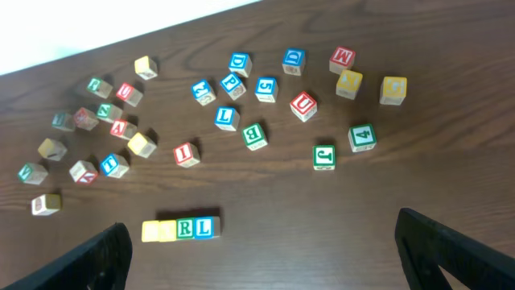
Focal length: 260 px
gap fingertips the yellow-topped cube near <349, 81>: 353 millimeters
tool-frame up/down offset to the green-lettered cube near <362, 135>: down: 70 millimeters
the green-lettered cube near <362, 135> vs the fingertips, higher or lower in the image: higher
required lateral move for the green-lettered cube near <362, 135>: right
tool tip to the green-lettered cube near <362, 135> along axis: 266 millimeters
